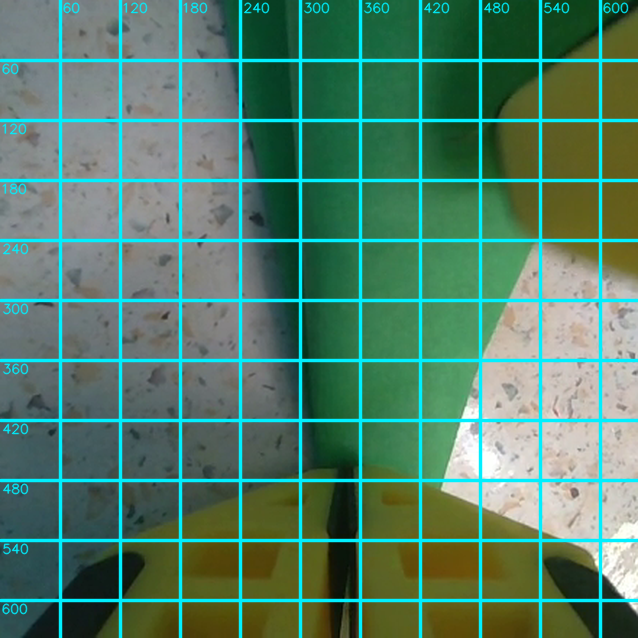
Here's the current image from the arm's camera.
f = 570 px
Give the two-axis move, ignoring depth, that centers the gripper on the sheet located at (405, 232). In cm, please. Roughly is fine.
Right by 1 cm and up by 4 cm
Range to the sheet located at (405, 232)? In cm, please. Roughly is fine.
10 cm
